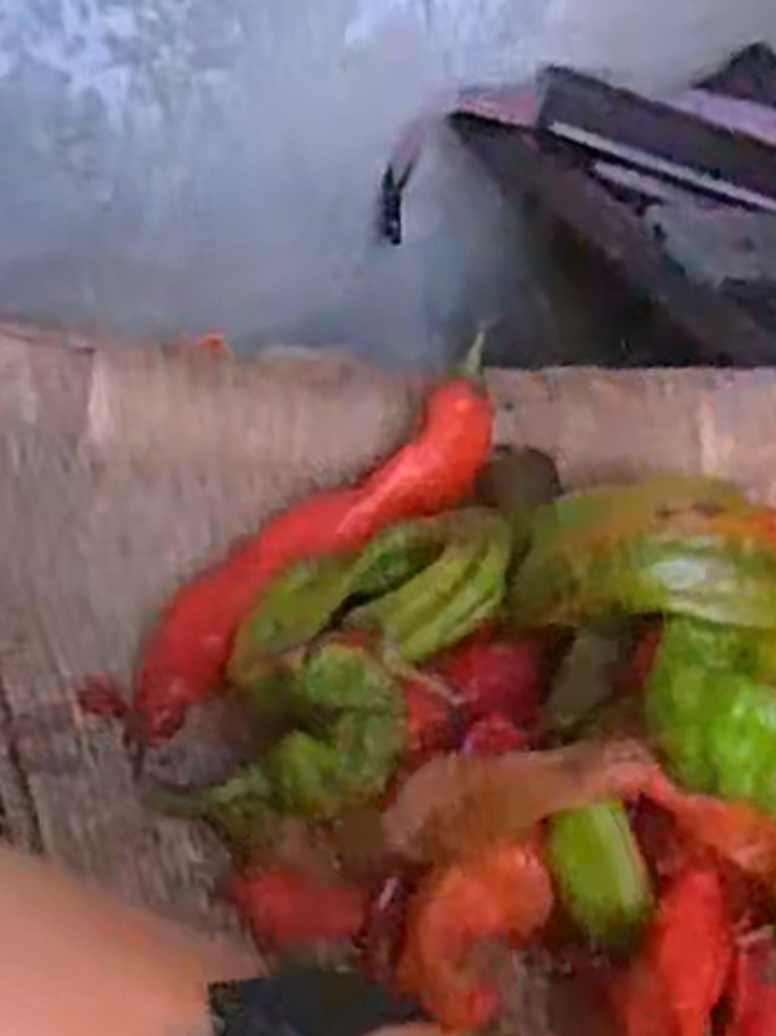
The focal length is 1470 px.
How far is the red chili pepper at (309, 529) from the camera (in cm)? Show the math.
Endpoints: (130, 698), (491, 405)
Real span: about 14.5 cm
Span in the image = sqrt((491 - 130)^2 + (698 - 405)^2) = 465 px
Depth = focal length * real span / span in the image = 1470 * 14.5 / 465 = 45.8 cm
